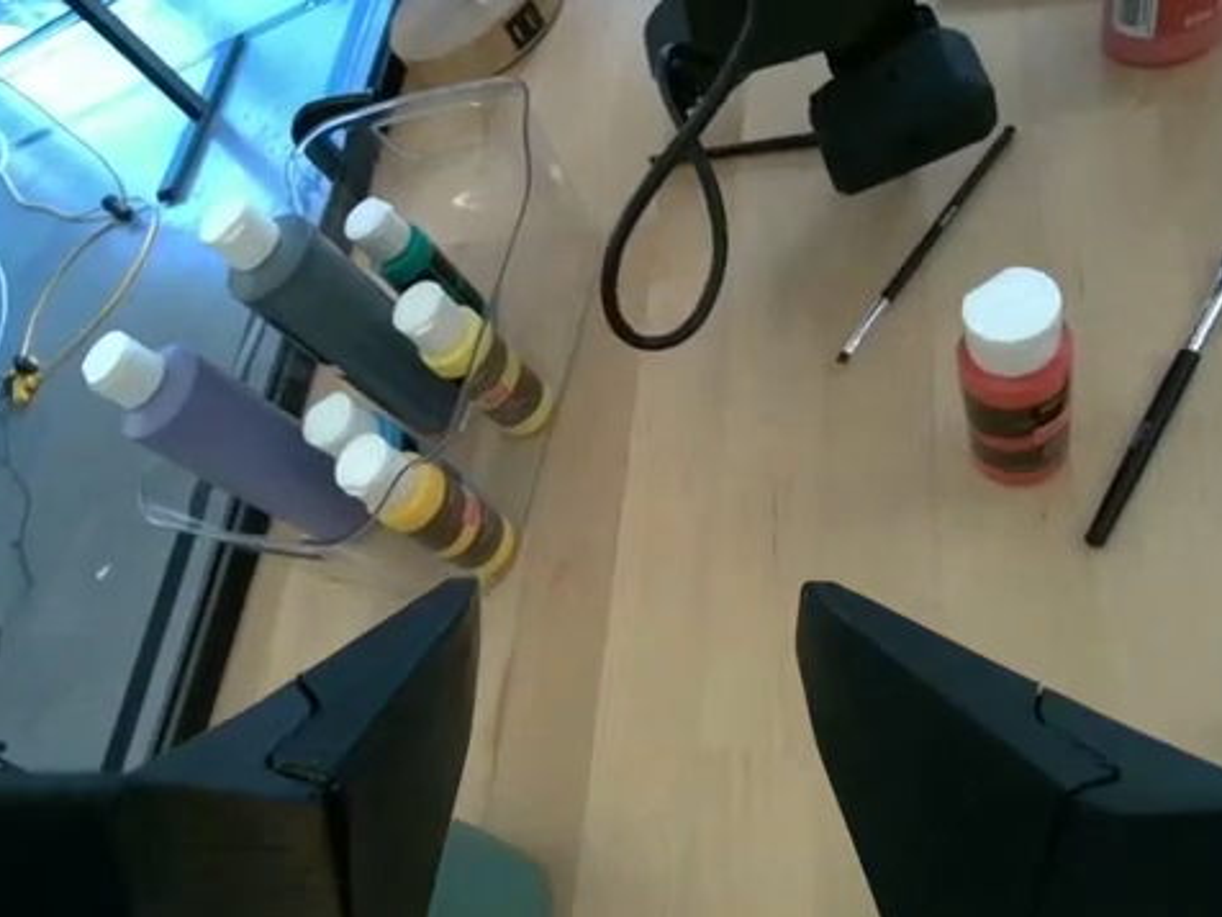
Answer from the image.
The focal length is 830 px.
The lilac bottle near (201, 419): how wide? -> 1.7in, roughly.
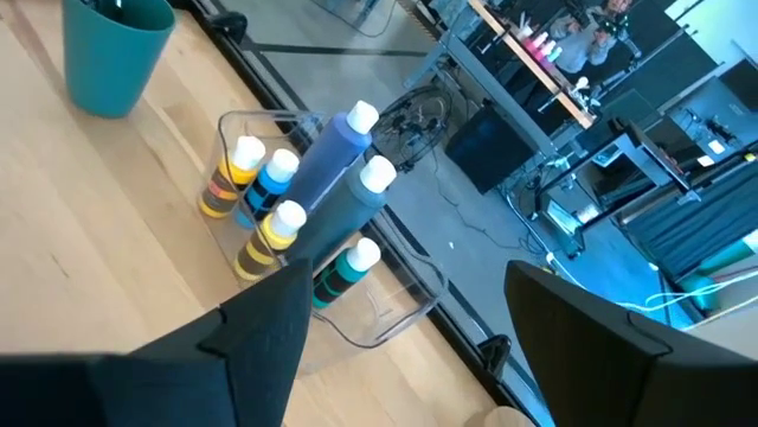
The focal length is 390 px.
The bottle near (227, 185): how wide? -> 1.2in, roughly.
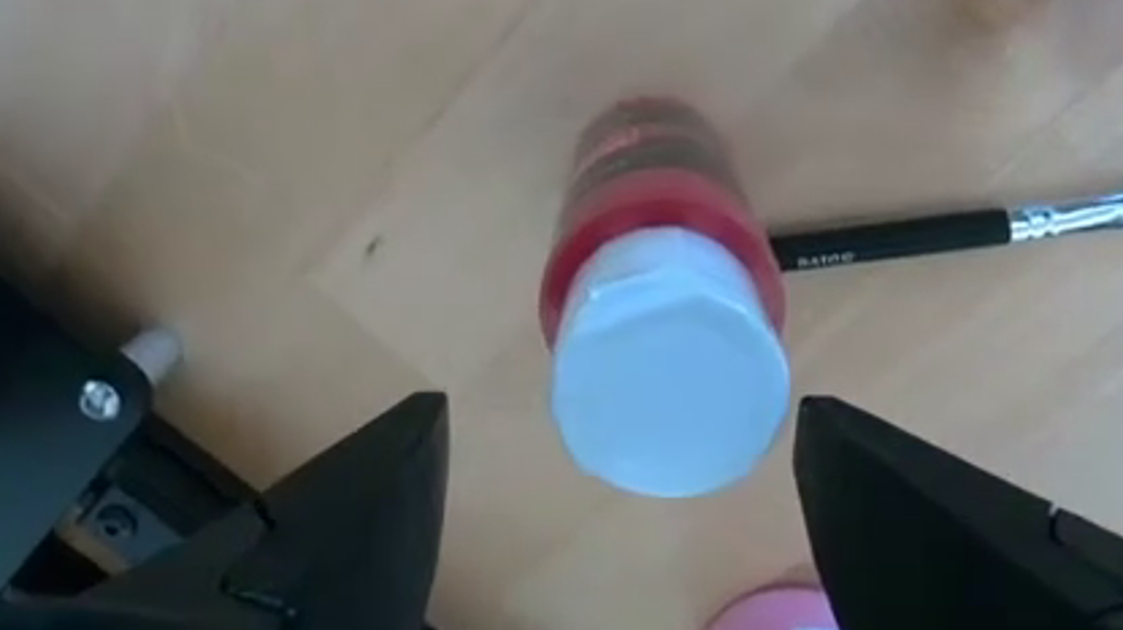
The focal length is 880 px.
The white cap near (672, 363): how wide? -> 1.0in, roughly.
